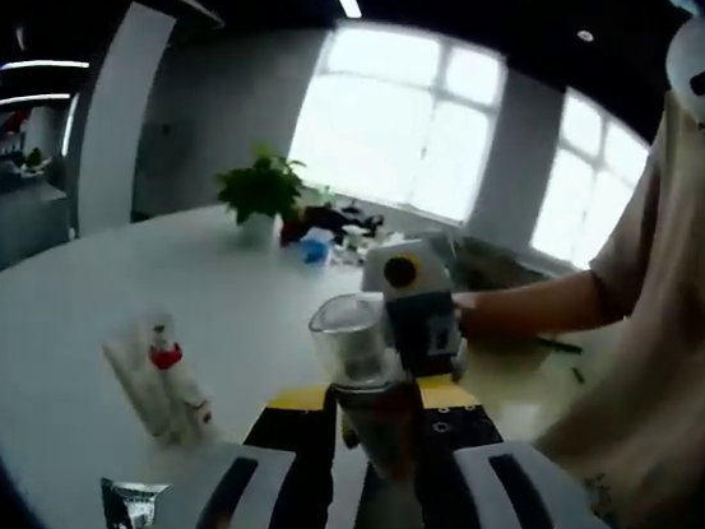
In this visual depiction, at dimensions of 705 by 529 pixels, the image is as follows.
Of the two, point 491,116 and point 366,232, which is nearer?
point 366,232

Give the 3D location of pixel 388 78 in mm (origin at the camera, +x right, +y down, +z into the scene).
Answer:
(289, -1617, 1932)

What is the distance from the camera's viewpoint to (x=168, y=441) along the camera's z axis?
0.239 m

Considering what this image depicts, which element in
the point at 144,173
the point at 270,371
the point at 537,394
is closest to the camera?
the point at 270,371

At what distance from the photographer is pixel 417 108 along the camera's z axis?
6.469 feet

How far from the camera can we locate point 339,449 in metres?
0.317

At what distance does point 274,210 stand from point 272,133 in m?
1.686

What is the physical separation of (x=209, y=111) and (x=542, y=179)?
3.277 meters

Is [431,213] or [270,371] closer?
[270,371]

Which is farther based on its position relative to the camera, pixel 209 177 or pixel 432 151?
pixel 209 177

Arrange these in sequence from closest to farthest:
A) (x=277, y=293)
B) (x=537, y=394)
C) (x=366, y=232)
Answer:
(x=277, y=293), (x=366, y=232), (x=537, y=394)

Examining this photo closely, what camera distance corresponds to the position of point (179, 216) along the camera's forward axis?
3.654ft

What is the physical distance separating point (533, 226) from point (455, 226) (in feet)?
2.440

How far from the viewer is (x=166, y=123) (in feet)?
7.340

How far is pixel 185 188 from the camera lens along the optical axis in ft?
8.120

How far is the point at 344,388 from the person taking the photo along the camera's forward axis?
10.8 cm

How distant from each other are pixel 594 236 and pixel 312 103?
2968mm

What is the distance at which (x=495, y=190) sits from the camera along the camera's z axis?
1.986 m

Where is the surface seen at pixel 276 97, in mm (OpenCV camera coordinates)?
(-735, -1564, 2121)

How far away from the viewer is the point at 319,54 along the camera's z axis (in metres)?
1.941

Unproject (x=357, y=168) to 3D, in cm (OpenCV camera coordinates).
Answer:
(4.0, -82.4, 223.6)

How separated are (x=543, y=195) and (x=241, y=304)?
7.930ft

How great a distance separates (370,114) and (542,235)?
1862mm
